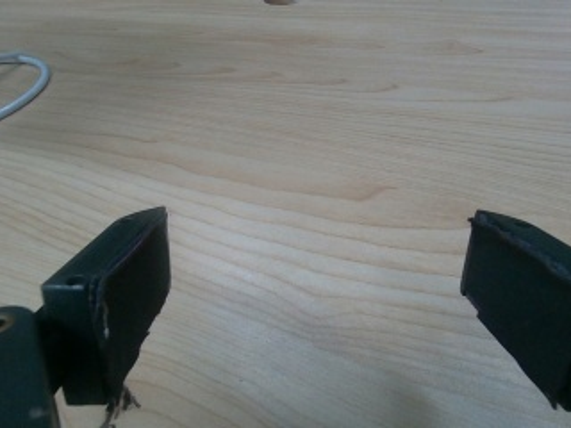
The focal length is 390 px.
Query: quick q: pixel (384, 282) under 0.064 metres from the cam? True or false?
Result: false
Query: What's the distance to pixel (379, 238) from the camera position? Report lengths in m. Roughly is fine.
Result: about 0.16 metres
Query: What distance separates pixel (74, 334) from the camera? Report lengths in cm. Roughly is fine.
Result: about 6 centimetres
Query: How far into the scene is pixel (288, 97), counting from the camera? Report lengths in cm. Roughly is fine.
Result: about 25 centimetres
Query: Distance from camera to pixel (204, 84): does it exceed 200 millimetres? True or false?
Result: true
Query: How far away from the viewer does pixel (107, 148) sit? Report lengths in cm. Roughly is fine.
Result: about 23 centimetres
